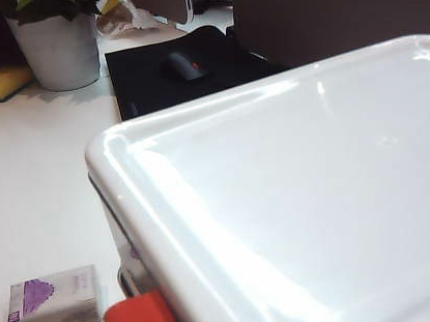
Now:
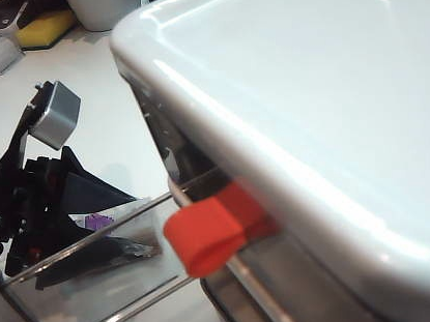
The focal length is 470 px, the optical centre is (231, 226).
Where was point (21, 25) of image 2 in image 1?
out of view
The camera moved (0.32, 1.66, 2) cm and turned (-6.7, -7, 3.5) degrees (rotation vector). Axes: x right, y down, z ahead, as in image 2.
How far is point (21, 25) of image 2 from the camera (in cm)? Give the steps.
Same point in image 1: out of view, so can't triangulate
Estimated depth ≈ 89.5 cm
